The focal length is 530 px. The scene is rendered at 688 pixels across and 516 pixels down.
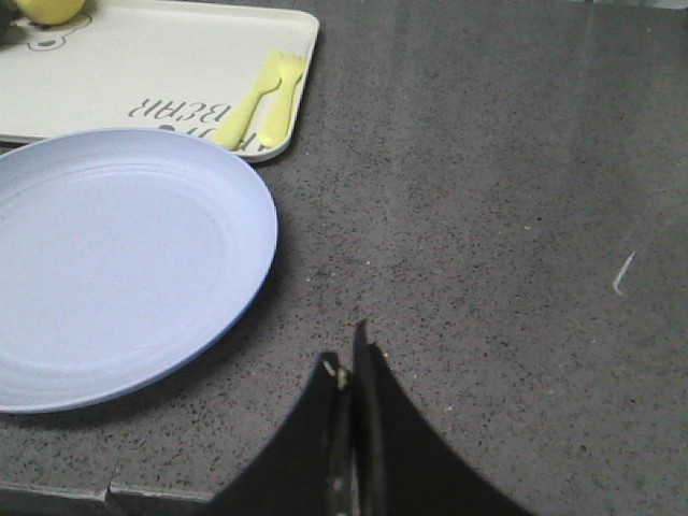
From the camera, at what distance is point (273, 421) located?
278mm

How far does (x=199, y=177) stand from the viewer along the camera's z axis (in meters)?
0.387

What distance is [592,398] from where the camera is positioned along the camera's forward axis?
29.2cm

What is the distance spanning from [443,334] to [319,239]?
0.356 feet

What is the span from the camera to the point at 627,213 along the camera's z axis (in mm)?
395

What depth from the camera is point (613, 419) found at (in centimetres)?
28.4

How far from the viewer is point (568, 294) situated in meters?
0.342

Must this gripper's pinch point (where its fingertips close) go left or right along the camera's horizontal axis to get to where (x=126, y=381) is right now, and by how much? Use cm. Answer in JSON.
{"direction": "left", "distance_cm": 11.3}

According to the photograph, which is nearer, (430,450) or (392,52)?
(430,450)

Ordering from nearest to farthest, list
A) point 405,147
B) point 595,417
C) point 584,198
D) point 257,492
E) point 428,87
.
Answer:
point 257,492
point 595,417
point 584,198
point 405,147
point 428,87

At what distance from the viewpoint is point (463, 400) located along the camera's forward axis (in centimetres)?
28.9

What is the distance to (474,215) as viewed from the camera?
390 mm

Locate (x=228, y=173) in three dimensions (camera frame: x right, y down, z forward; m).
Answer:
(-0.080, -0.051, 0.378)

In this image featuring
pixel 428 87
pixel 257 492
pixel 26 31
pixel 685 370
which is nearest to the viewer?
pixel 257 492

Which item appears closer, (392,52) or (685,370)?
(685,370)

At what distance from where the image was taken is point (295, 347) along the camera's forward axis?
30.9 cm

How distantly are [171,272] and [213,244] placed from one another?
3.3cm

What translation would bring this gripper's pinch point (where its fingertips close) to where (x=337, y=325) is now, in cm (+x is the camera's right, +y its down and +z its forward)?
(-0.5, 1.6, 20.4)

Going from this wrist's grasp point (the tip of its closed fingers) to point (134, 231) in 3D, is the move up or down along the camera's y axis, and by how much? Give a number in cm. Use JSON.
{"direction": "up", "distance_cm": 4.1}

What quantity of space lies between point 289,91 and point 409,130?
0.377 feet

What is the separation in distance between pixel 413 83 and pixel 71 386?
39.1cm

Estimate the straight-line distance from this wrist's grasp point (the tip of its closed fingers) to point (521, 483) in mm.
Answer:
188

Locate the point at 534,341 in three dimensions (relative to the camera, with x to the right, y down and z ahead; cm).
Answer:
(11.6, 5.7, 31.7)

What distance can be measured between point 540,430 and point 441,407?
52 mm

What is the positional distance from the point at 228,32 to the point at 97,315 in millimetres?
367

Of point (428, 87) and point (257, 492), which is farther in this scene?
point (428, 87)

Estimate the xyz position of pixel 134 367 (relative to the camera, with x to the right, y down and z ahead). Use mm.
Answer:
(-110, 65, 286)
